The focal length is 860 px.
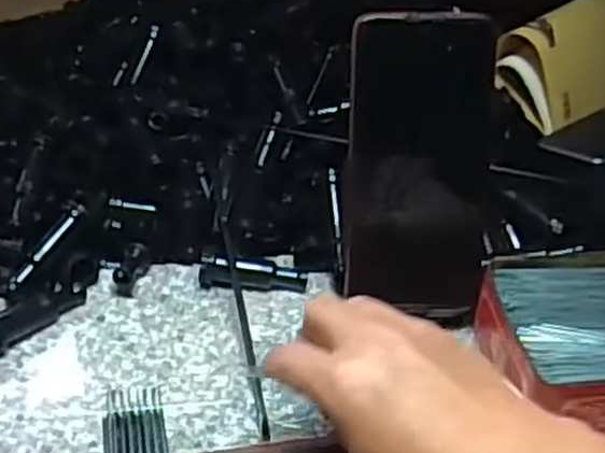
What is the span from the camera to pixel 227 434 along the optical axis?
450 mm

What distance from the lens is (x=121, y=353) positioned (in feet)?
1.616

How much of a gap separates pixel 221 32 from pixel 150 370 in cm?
25.9

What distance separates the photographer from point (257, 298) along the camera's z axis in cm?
53.6

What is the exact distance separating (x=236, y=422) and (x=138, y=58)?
0.285 metres

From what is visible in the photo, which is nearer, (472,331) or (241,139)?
(472,331)

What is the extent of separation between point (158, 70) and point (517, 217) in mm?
268

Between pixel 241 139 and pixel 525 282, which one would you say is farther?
pixel 241 139

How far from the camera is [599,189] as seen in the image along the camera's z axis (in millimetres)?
536

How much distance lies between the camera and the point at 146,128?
567 millimetres

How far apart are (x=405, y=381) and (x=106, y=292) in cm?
25.6

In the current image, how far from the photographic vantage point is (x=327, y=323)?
0.375 metres

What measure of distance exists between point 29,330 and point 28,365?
0.98 inches

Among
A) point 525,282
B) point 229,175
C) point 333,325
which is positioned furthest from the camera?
point 229,175

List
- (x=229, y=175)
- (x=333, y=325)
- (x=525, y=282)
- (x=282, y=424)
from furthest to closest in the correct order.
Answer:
(x=229, y=175), (x=525, y=282), (x=282, y=424), (x=333, y=325)

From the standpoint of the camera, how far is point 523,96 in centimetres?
60.0

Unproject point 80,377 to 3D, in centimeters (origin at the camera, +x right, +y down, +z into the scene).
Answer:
(-12.5, 8.5, 47.6)

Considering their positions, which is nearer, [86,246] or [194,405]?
[194,405]

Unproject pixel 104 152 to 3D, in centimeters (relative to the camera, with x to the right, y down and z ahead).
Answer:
(-12.9, -4.8, 56.0)

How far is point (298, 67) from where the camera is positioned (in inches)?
23.92

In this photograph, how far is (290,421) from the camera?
451 mm

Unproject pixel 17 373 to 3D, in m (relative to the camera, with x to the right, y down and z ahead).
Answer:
(-0.160, 0.083, 0.476)

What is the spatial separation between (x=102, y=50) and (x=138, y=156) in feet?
0.451
